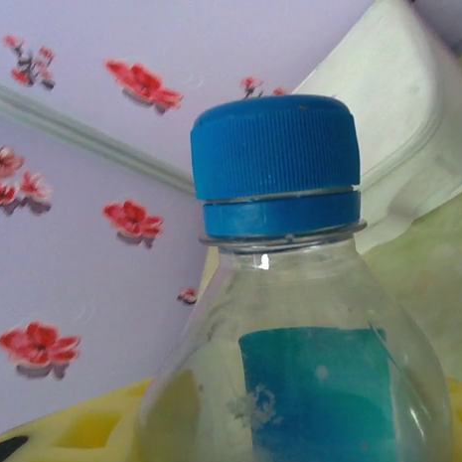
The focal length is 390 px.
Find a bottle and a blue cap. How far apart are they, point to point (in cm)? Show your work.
Bottle: pixel (298, 375), depth ≈ 6.2 cm
Blue cap: pixel (267, 154), depth ≈ 6.8 cm
Gap in the image plane ≈ 3.7 cm
Depth gap = 6.8 - 6.2 = 0.6 cm
Total distance = sqrt(gap in the image plane^2 + depth gap^2) = sqrt(3.7^2 + 0.6^2) = 3.7 cm
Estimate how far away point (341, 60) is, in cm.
43.1
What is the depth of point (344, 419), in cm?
6.0
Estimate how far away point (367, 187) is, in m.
0.34
